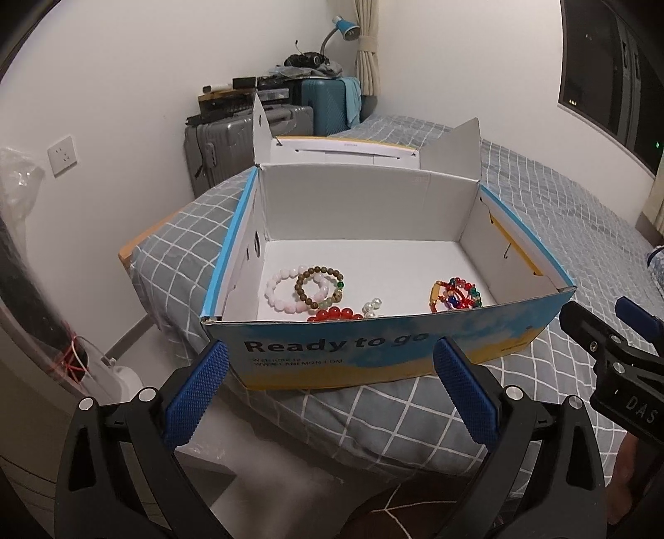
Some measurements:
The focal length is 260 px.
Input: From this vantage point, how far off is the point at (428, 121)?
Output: Roughly 108.0 centimeters.
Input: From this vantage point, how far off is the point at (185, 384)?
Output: Roughly 7.1 centimeters.
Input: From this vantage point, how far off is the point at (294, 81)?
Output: Roughly 81.7 centimeters.
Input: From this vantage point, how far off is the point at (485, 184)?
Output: Roughly 70.5 centimeters.
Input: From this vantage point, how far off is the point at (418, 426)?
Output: Roughly 20.7 centimeters.
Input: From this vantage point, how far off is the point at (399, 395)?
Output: Roughly 22.3 centimeters.
